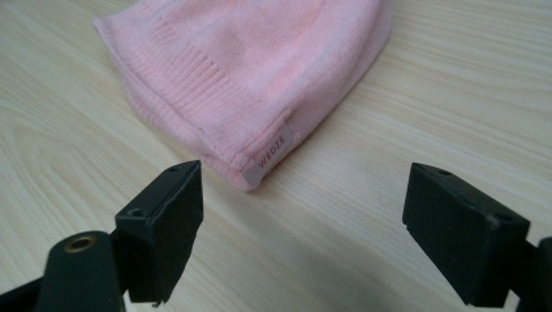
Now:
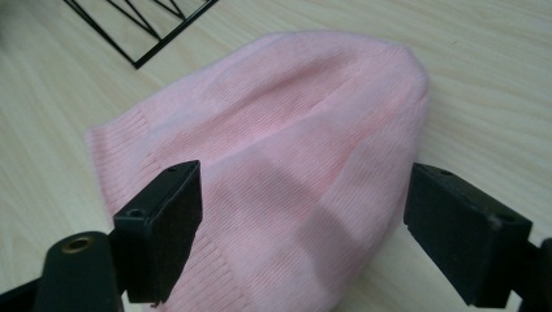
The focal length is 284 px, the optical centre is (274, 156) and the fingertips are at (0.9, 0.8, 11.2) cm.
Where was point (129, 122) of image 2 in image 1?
[135, 12]
